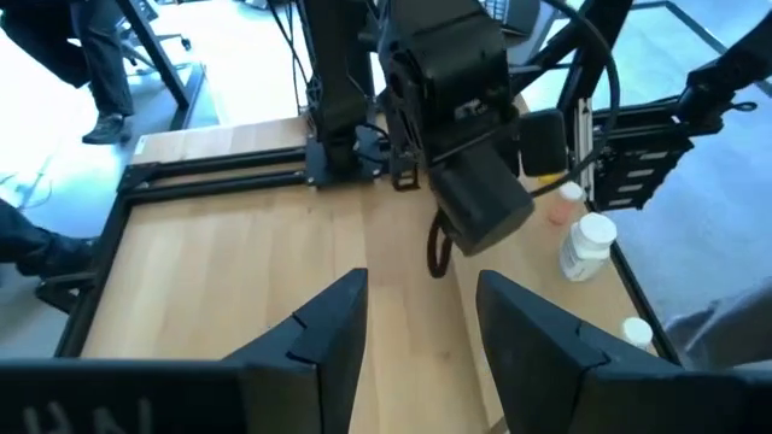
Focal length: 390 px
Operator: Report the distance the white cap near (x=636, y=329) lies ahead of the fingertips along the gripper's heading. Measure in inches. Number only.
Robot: 8.9
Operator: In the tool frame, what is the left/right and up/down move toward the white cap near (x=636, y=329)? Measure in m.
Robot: right 0.232 and down 0.176
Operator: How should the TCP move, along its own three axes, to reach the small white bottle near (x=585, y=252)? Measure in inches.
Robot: right 8.0, down 4.9 and forward 11.6
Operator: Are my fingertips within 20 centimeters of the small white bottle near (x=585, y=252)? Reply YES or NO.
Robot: NO
